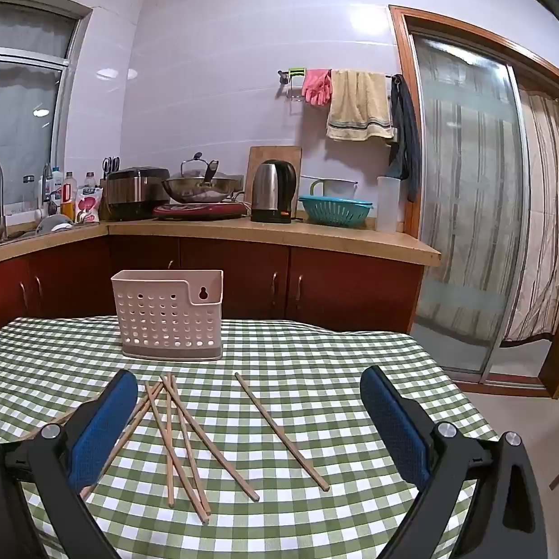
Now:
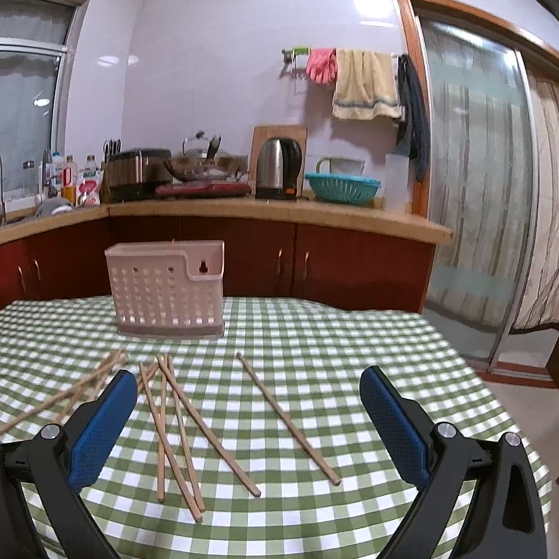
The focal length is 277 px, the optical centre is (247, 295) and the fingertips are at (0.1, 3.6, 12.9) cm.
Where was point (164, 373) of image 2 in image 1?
[168, 391]
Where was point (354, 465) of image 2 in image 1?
[342, 474]
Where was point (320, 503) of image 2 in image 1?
[312, 507]
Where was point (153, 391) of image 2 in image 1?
[159, 408]
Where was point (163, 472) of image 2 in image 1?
[172, 481]
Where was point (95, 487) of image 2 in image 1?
[107, 494]
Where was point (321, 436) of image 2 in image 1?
[312, 448]
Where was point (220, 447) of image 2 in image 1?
[222, 458]
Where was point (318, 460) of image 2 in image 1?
[309, 470]
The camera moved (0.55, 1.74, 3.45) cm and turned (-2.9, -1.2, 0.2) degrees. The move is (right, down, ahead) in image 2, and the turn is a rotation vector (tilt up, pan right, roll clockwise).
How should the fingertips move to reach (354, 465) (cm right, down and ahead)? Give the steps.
In image 1: (342, 474)
Lens distortion: too large to triangulate
Estimated depth ≈ 22.2 cm
Right of the camera ≈ 10.6 cm
Down from the camera ≈ 16.9 cm
From the fingertips = (right, down, depth) − fingertips = (10.6, 16.9, 22.2) − (0.1, 3.6, 12.9) = (10.5, 13.3, 9.3) cm
If I closed now, would that point be between the fingertips? no
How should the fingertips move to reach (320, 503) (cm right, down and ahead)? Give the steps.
In image 1: (312, 507)
Lens distortion: too large to triangulate
Estimated depth ≈ 18.5 cm
Right of the camera ≈ 6.4 cm
Down from the camera ≈ 18.3 cm
From the fingertips = (right, down, depth) − fingertips = (6.4, 18.3, 18.5) − (0.1, 3.6, 12.9) = (6.3, 14.7, 5.6) cm
If I closed now, would that point be between the fingertips? no
